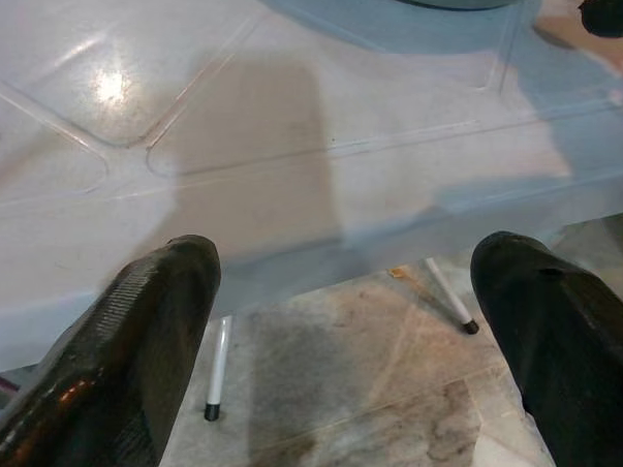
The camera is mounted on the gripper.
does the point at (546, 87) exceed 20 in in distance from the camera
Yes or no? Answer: No.
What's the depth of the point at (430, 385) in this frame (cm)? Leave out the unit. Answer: 84.3
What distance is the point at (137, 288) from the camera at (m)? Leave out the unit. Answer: 0.070
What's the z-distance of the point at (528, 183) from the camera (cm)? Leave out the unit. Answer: 15.9
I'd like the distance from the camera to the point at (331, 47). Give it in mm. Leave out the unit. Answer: 187
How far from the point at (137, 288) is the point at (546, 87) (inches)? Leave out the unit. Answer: 7.9
